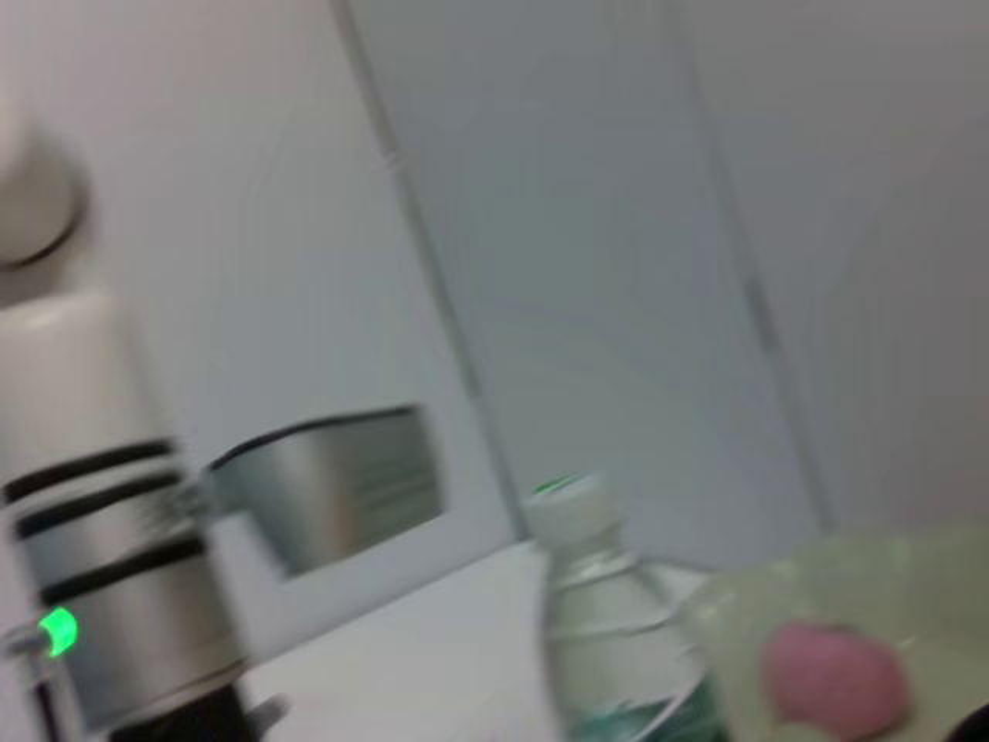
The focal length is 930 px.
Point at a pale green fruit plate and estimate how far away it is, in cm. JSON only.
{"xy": [907, 591], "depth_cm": 51.0}
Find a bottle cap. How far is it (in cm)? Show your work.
Location: (567, 510)
Endpoints: (527, 524), (612, 496)
Span in the image = sqrt((612 - 527)**2 + (524 - 496)**2) = 89 px
Real span ~ 3.2 cm
Depth = focal length * real span / span in the image = 930 * 3.2 / 89 = 33.4 cm
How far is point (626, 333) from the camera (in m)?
0.690
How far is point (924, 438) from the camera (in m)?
0.506
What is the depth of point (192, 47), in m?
0.822
